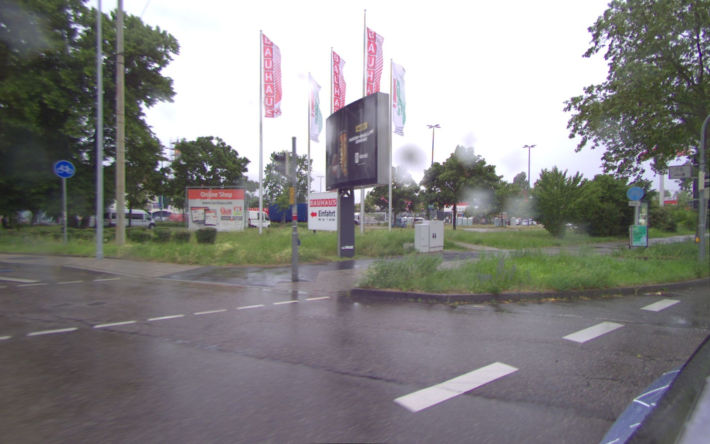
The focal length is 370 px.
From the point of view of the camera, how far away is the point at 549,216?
85.3 feet

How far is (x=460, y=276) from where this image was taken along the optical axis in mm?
8266

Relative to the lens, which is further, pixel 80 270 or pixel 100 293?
pixel 80 270

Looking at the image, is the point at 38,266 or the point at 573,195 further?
the point at 573,195

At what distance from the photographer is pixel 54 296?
6975 millimetres

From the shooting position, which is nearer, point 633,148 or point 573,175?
point 633,148

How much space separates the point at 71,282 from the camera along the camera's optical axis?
8643mm

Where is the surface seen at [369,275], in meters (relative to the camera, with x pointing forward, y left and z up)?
(7.80, -0.42, -1.18)

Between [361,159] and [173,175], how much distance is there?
2826 cm

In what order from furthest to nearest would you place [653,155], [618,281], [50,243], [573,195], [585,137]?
[573,195]
[653,155]
[585,137]
[50,243]
[618,281]

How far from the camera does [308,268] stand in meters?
10.5

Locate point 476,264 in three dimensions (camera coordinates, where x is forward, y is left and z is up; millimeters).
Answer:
(8721, -3006, -1069)

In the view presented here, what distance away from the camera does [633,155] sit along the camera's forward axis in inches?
798

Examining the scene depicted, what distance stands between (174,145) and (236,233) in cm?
2000

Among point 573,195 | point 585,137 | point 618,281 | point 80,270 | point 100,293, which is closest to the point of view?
point 100,293

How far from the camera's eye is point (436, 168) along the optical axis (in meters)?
29.9

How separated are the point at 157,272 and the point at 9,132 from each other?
29.0 meters

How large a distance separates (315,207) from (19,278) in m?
13.3

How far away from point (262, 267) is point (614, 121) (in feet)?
60.6

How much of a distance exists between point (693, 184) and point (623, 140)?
12858 millimetres

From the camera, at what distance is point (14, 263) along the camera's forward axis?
11.5m

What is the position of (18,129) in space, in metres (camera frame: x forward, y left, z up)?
(28.27, 25.55, 6.55)

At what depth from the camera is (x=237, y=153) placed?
33.3m
